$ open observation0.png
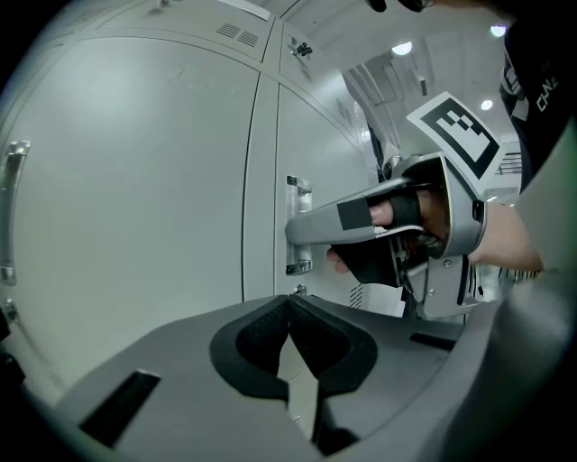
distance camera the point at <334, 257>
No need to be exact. 6 inches from the camera.
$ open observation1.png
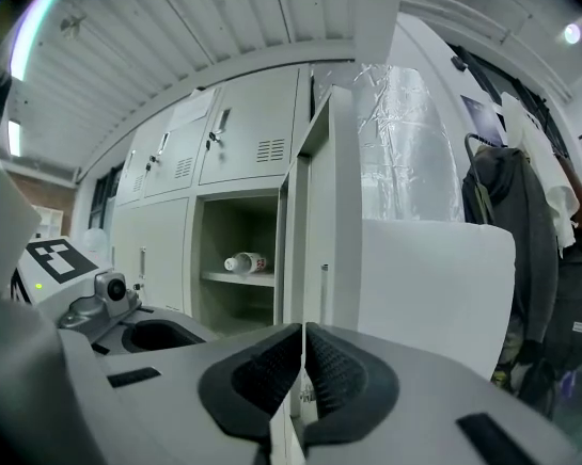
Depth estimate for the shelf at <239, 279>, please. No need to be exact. About 16 inches from the camera.
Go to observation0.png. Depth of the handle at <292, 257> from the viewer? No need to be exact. That's 6 inches.
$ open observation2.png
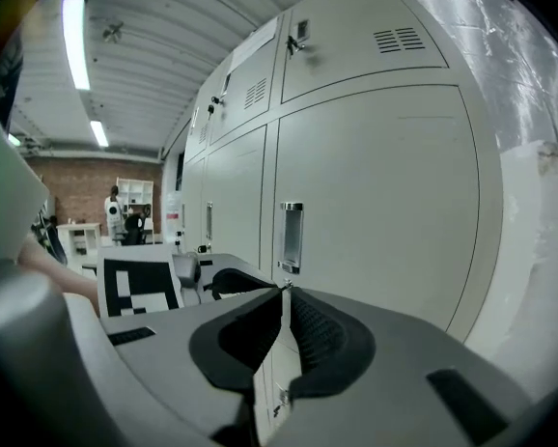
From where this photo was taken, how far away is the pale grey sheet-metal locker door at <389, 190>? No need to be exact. The depth is 5 inches.
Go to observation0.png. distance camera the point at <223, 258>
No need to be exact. The point at <223, 258> sits about 4 inches away.
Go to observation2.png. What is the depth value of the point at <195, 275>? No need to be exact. 5 inches.
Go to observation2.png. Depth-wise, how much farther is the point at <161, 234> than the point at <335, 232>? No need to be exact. By about 150 inches.
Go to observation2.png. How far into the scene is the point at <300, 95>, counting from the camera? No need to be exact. Estimated at 8 inches.
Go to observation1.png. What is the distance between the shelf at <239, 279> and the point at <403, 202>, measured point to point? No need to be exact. Close to 19 inches.
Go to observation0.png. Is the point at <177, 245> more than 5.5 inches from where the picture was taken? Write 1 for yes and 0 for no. 0
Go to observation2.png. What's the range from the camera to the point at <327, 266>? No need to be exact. About 7 inches from the camera.
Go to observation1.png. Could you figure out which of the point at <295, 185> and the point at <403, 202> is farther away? The point at <403, 202> is deeper.
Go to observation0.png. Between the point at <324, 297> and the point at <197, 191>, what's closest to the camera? The point at <197, 191>.
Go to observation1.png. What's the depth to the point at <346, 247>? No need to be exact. The camera is 4 inches from the point at <346, 247>.
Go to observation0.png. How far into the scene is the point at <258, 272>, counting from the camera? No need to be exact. It's 5 inches away.
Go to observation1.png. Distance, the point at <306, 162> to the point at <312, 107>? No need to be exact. The distance is about 13 inches.
